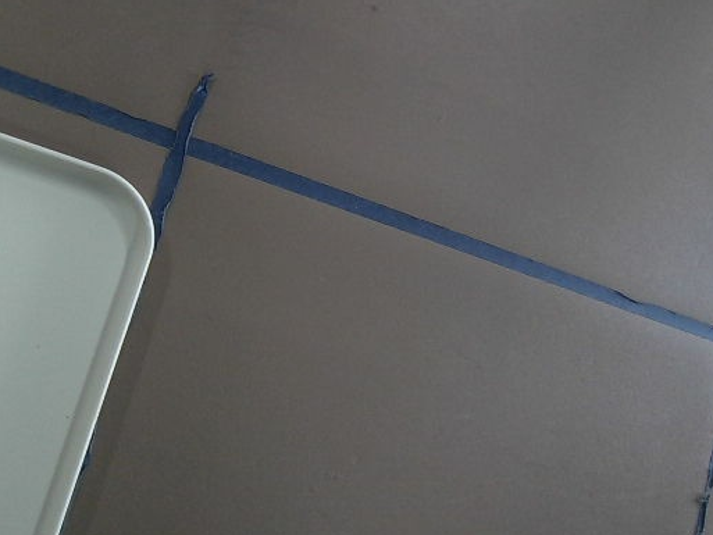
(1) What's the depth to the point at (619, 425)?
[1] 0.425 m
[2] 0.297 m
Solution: [1]
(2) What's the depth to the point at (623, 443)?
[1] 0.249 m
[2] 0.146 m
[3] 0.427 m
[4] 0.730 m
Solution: [3]
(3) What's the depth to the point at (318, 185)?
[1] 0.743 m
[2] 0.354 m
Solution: [2]
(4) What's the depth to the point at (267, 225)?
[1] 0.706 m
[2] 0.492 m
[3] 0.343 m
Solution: [3]
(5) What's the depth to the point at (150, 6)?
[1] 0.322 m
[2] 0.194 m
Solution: [1]
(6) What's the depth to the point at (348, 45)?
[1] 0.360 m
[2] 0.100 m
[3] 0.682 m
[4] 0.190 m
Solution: [1]
